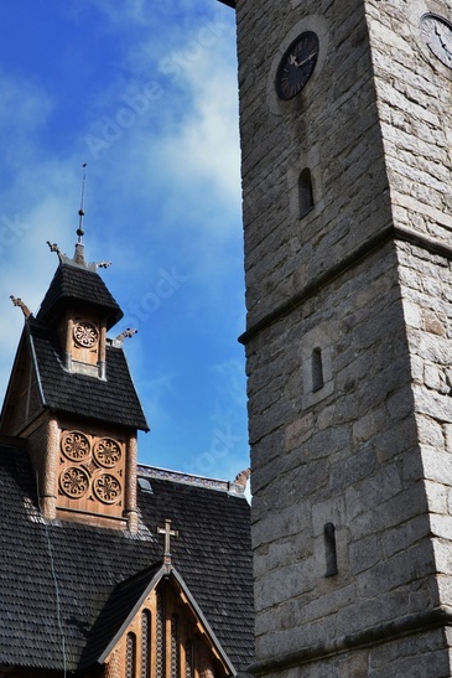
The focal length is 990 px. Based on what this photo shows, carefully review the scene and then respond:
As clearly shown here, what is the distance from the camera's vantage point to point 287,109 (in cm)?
1300

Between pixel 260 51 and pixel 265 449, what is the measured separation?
599 cm

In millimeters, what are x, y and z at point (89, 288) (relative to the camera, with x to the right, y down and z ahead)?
(-3447, -1284, 24976)

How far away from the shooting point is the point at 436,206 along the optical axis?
433 inches

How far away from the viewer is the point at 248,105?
553 inches

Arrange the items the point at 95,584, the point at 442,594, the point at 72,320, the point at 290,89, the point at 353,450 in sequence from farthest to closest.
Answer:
the point at 72,320 > the point at 95,584 > the point at 290,89 > the point at 353,450 > the point at 442,594

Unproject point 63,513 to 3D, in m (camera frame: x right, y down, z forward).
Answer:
(-3.55, 3.82, 21.57)

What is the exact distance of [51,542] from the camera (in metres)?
20.7

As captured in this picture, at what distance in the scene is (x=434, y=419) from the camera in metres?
9.44

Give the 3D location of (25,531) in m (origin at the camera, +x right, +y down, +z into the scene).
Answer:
(-4.17, 3.99, 20.49)

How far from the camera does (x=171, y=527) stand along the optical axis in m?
22.9

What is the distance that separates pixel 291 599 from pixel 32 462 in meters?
13.2

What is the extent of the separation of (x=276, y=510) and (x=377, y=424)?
73.7 inches

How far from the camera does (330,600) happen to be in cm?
986

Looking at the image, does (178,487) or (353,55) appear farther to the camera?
(178,487)

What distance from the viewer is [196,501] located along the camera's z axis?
24.8m

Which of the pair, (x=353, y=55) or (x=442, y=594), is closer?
(x=442, y=594)

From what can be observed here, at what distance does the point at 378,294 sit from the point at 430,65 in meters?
3.59

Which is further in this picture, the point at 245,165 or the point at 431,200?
the point at 245,165

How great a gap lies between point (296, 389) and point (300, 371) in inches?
8.5

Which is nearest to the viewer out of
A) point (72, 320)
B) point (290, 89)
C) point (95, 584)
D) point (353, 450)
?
point (353, 450)

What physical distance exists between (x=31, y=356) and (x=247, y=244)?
11649mm

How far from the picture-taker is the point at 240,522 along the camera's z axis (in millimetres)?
24831
